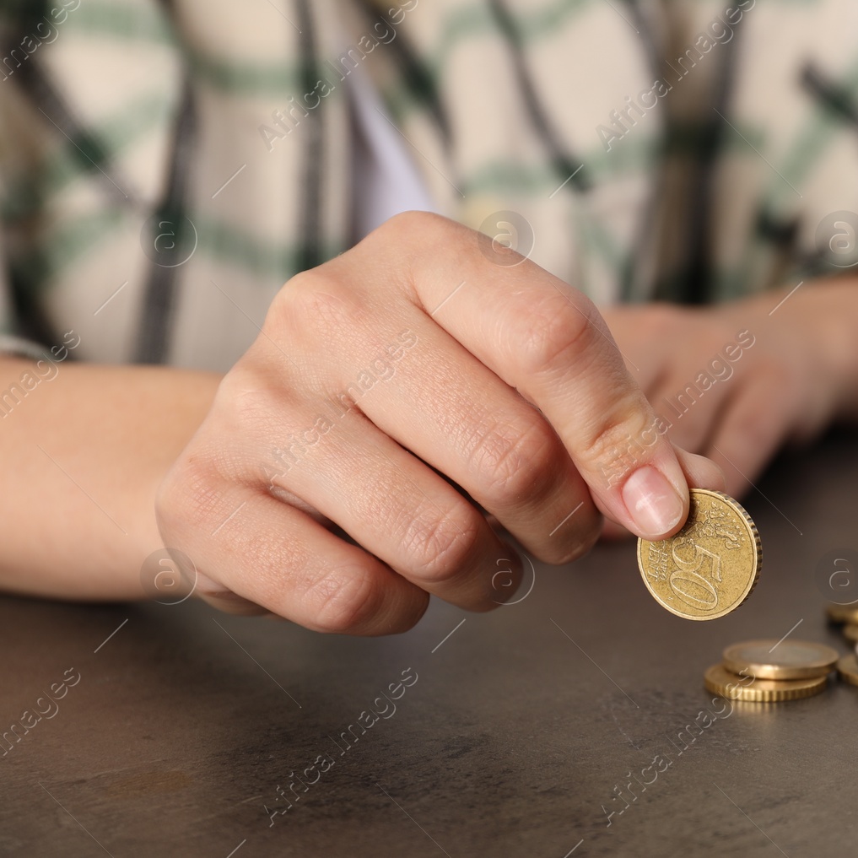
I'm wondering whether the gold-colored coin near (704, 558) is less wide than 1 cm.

no

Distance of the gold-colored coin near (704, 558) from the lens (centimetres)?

Depth: 34.5 cm.

